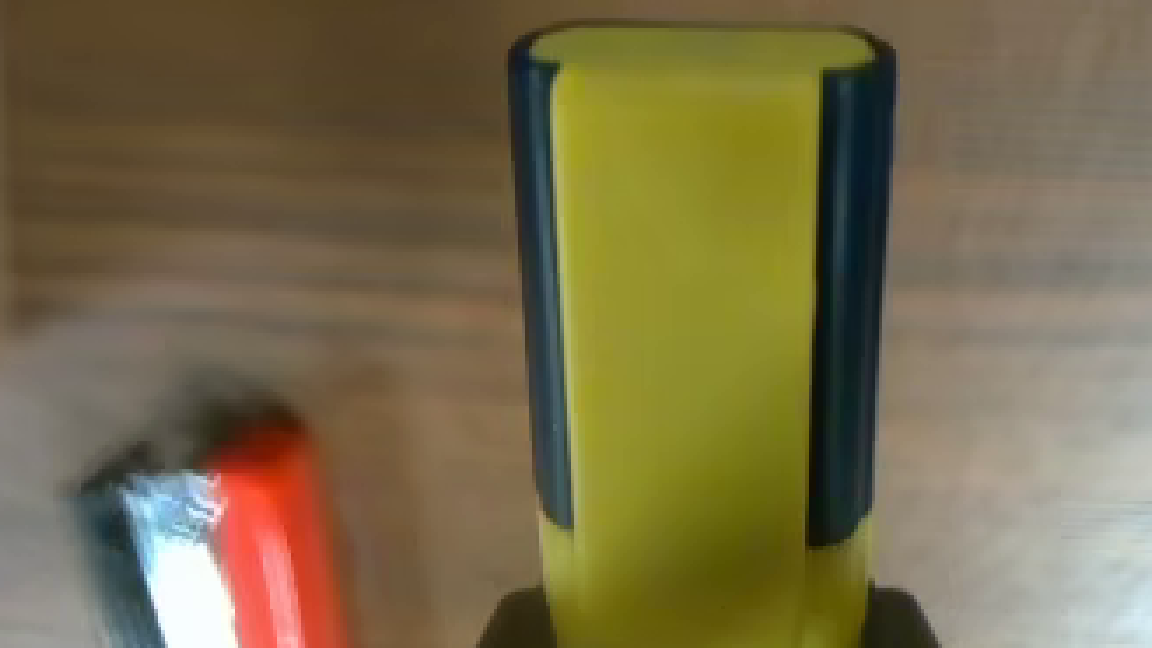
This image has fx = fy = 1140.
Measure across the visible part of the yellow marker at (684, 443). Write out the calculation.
Physical size: about 2.2 cm
Edge pixels: (537, 443), (870, 443)
Size in pixels = 870 - 537 = 333 px
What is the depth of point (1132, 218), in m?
0.187
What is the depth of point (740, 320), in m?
0.069
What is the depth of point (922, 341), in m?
0.196
